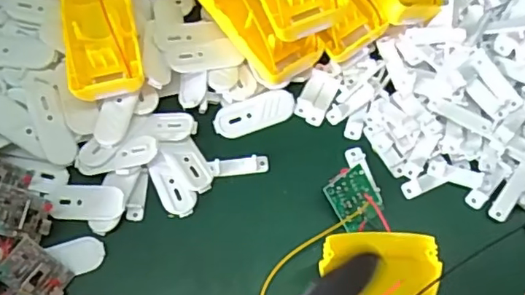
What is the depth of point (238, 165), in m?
0.327
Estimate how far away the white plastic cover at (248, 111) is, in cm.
33.6
